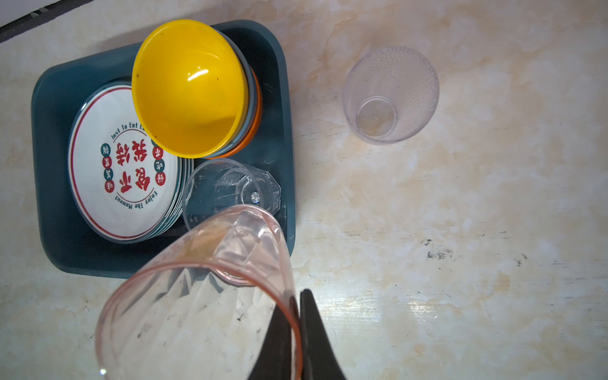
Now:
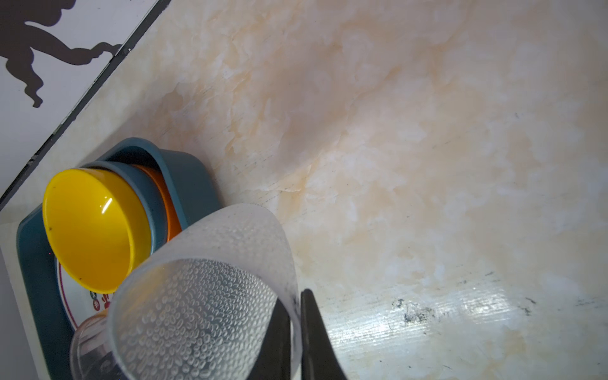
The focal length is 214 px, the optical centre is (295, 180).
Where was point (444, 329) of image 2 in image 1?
[455, 267]
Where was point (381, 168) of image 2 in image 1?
[448, 134]
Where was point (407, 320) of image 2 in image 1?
[428, 256]
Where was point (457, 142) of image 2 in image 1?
[514, 130]
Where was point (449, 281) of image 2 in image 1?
[471, 232]
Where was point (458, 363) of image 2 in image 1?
[457, 293]
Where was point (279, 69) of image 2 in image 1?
[387, 22]
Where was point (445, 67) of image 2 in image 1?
[525, 71]
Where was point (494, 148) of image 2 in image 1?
[538, 143]
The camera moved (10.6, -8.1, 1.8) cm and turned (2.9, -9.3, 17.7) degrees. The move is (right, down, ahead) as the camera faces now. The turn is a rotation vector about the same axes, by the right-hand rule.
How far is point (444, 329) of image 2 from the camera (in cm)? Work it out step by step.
In image 1: (455, 267)
Lens distortion: small, but non-square pixels can throw off triangulation
Depth by eye ≈ 18.0 cm
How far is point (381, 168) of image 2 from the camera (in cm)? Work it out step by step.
In image 1: (448, 134)
Lens distortion: small
With the camera's turn undone = (448, 134) rotated by (-2.9, 9.3, -17.7) degrees = (480, 84)
Parallax in x = 480 - 381 = 99 px
Pixels from centre = 480 - 295 = 185 px
Depth = (focal length · move right - pixels from centre · move ahead) / parallax = (214 · 10.6 - 185 · 1.8) / 99 = (2268.4 - 333) / 99 = 1935.4 / 99 = 19.5 cm
